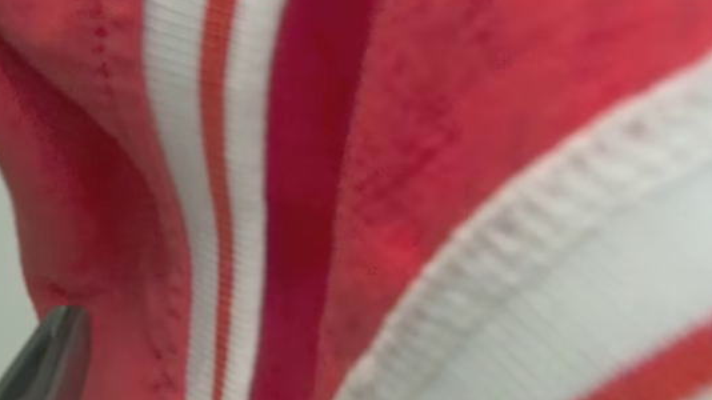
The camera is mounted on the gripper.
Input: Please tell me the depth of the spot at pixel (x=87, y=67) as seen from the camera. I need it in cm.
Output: 8.1 cm.
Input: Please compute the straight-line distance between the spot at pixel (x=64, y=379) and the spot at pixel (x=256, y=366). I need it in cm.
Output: 2.9 cm.
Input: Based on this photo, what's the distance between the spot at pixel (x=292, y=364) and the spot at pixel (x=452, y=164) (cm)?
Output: 3.4 cm.
